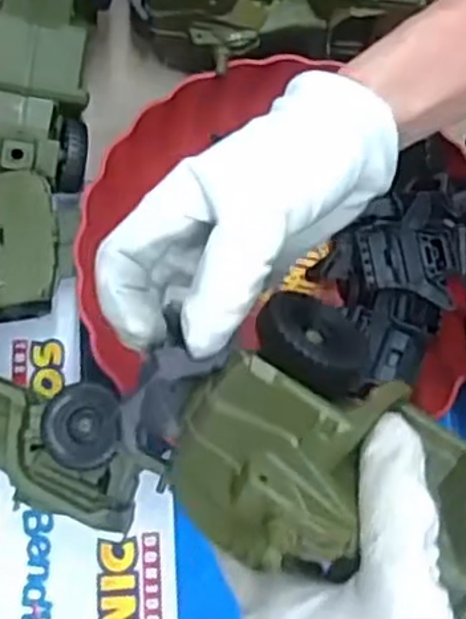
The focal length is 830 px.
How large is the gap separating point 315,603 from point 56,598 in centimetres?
25.1

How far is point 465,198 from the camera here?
0.489m

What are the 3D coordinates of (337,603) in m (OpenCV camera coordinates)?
(0.036, 0.101, 0.302)

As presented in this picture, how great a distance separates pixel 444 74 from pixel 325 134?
0.199 ft

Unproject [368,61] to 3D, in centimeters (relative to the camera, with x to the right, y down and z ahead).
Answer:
(5.5, -10.2, 32.9)

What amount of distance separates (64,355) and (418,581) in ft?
0.992

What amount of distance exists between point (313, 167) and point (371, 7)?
21.4 cm

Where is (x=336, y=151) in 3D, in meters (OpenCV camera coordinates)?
(0.040, -0.061, 0.312)

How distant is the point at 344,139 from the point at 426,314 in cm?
21.3

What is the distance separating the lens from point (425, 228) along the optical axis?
19.43 inches

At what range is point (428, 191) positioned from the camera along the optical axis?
0.494m

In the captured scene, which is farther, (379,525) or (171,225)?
(171,225)

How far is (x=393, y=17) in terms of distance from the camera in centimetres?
47.9

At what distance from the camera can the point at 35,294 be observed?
0.470 meters

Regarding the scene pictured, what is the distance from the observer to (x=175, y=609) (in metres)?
0.513

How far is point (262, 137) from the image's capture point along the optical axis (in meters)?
0.331

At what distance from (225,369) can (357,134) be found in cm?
10.3

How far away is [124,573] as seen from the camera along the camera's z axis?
51.3 centimetres

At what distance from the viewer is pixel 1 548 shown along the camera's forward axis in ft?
1.687
